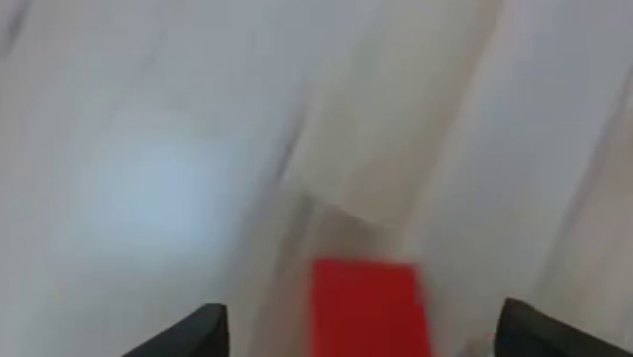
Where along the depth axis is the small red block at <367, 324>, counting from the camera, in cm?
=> 15 cm
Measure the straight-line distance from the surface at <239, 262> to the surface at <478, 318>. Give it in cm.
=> 7 cm
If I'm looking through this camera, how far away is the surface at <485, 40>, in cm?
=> 17 cm
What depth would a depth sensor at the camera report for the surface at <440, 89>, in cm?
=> 17 cm
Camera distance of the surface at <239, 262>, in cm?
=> 16 cm
